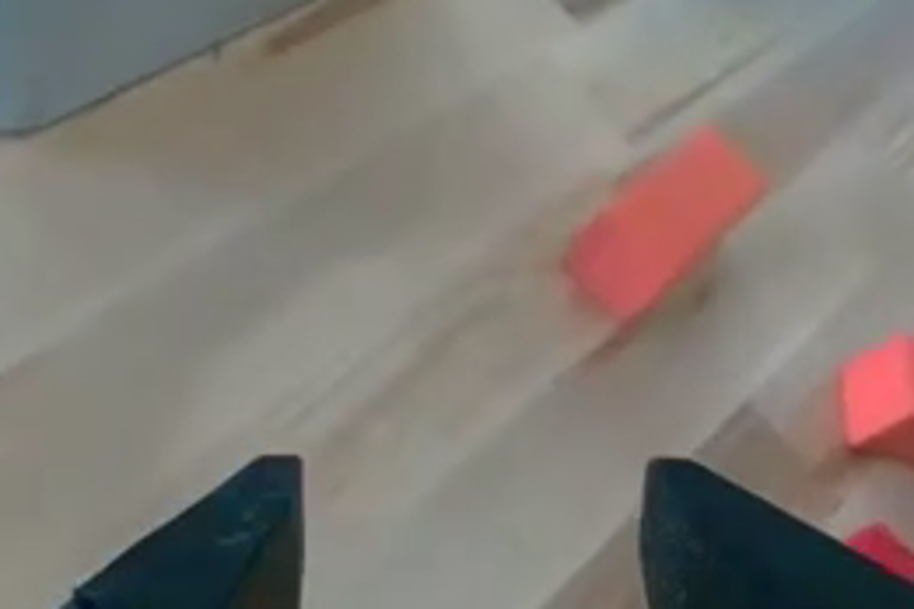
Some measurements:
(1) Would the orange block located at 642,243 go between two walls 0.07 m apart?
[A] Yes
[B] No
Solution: A
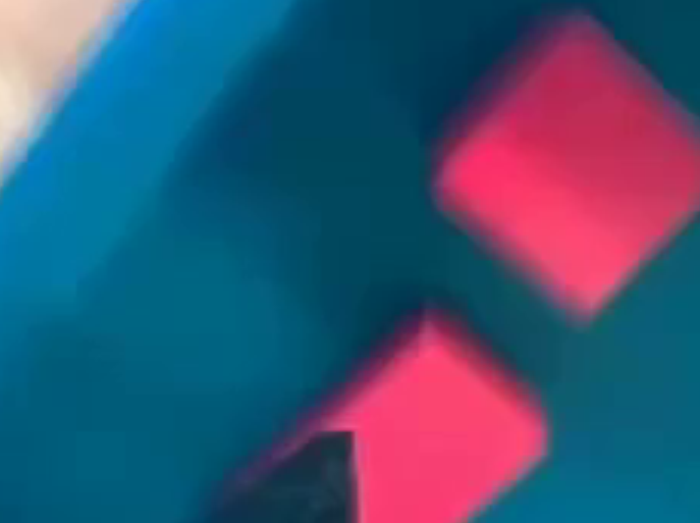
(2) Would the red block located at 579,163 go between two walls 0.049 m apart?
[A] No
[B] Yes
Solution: B
